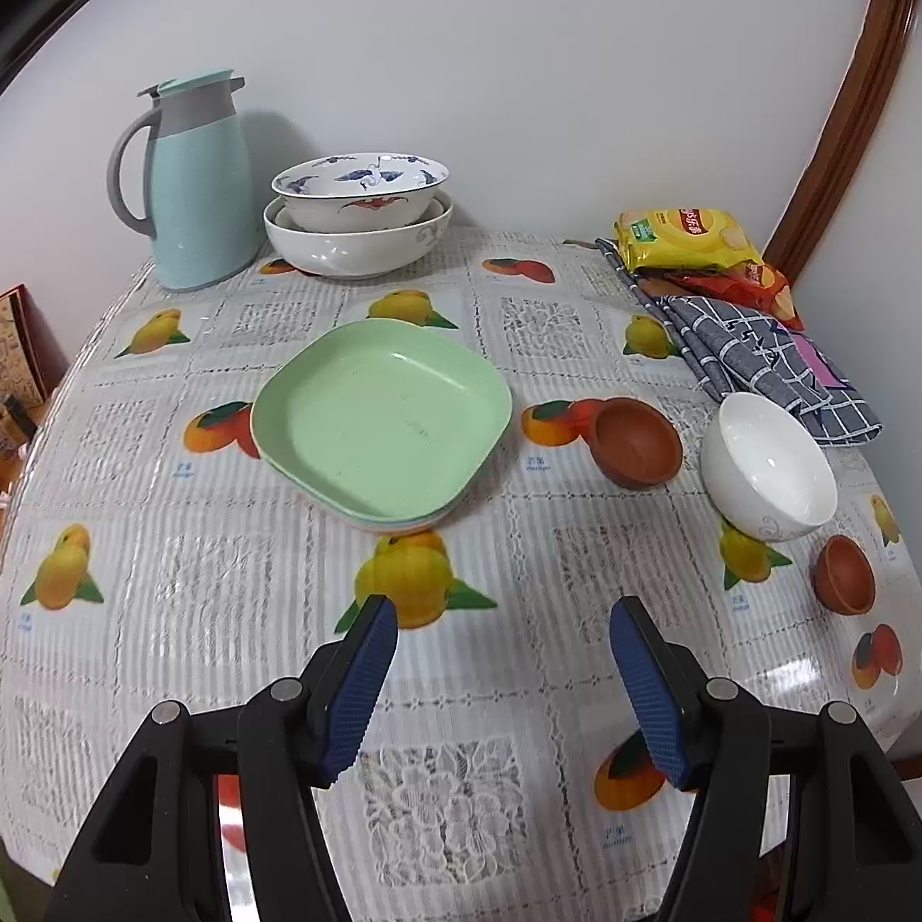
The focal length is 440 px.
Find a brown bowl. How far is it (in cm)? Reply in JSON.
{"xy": [635, 446], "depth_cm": 31.0}
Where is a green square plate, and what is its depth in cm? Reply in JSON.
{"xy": [382, 418], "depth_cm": 27.1}
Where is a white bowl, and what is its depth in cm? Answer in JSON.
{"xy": [768, 475], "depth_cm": 31.8}
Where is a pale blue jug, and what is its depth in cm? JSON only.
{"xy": [201, 222], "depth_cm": 28.7}
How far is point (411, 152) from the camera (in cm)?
39.7
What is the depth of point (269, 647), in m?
0.192
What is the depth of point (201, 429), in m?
0.252
